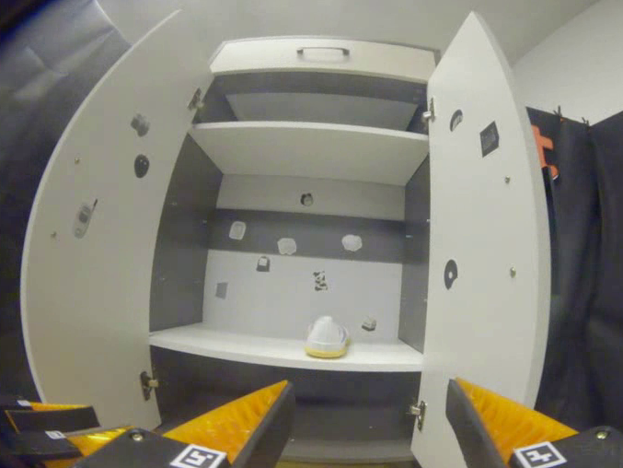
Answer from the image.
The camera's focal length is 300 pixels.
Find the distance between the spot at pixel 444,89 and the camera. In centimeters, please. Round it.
44 centimeters or so.
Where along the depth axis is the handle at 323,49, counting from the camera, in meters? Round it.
0.59 meters.
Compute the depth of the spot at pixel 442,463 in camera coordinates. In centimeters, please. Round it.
Roughly 26 centimeters from the viewpoint.
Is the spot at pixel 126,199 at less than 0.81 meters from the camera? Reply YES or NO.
YES.
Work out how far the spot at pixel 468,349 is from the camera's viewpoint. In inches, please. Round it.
Close to 11 inches.
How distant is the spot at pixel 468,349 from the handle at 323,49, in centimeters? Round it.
Roughly 75 centimeters.
